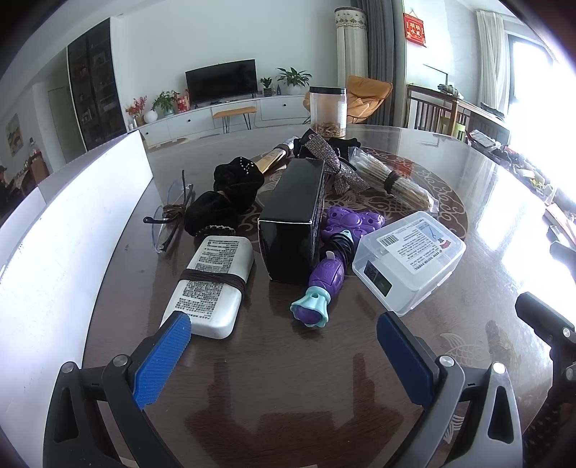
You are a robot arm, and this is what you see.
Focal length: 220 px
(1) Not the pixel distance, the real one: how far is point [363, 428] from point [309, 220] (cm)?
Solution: about 12.7 cm
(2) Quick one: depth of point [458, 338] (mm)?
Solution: about 116 mm
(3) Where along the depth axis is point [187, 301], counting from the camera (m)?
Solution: about 0.137 m
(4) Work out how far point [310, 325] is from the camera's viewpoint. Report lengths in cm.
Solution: about 13.7 cm
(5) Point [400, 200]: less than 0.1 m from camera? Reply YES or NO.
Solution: NO
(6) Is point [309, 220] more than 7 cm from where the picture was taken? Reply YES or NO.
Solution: YES
